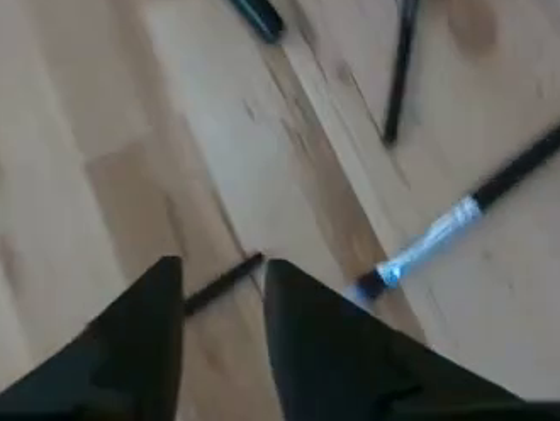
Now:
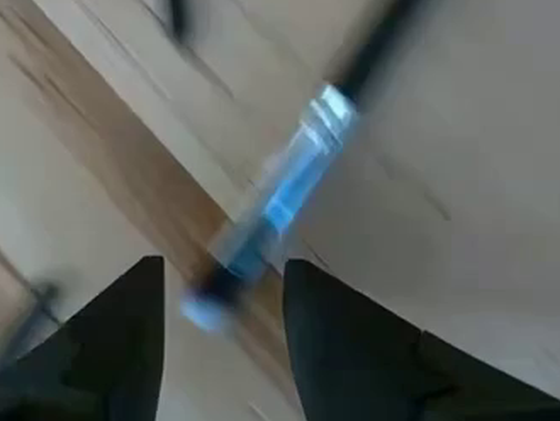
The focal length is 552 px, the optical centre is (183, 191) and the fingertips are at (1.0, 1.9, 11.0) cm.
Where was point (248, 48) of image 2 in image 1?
[425, 161]
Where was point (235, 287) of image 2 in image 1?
[377, 293]
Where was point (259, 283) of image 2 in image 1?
[388, 293]
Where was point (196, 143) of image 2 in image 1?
[377, 203]
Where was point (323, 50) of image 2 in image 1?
[471, 175]
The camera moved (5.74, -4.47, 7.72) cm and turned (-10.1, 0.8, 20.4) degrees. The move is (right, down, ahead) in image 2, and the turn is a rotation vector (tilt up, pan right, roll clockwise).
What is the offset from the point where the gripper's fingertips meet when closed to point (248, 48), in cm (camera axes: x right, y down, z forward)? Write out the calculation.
In image 1: (425, 161)
Lens distortion: small
Corrected for the turn = (425, 161) rotated by (10.1, -0.8, -20.4) degrees = (381, -21)
Parallax in x = 381 - 248 = 133 px
Pixels from centre = 381 - 183 = 198 px
Depth = (focal length × move right - pixels from centre × move ahead) / parallax = (552 × 5.74 - 198 × 7.72) / 133 = (3168.48 - 1528.56) / 133 = 1639.92 / 133 = 12.3 cm
Right of the camera = (x - centre x) × depth / focal length = (248 - 183) × 12.3 / 552 = 1.4 cm
Down from the camera = (y - centre y) × depth / focal length = (48 - 191) × 12.3 / 552 = -3.2 cm
From the fingertips = (right, down, depth) - fingertips = (1.4, -3.2, 12.3) - (1.0, 1.9, 11.0) = (0.4, -5.1, 1.3) cm
Between the fingers? no
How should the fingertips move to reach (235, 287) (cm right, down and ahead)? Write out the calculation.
In image 1: (377, 293)
Lens distortion: small
Corrected for the turn = (377, 293) rotated by (10.1, -0.8, -20.4) degrees = (373, 125)
Parallax in y = 125 - 287 = -162 px
Pixels from centre = 125 - 191 = -66 px
Depth = (focal length × move down - pixels from centre × move ahead) / parallax = (552 × (-4.47) - (-66) × 7.72) / (-162) = (-2467.44 - (-509.52)) / (-162) = -1957.92 / (-162) = 12.1 cm
Right of the camera = (x - centre x) × depth / focal length = (235 - 183) × 12.1 / 552 = 1.1 cm
Down from the camera = (y - centre y) × depth / focal length = (287 - 191) × 12.1 / 552 = 2.1 cm
From the fingertips = (right, down, depth) - fingertips = (1.1, 2.1, 12.1) - (1.0, 1.9, 11.0) = (0.1, 0.2, 1.1) cm
Between the fingers? maybe
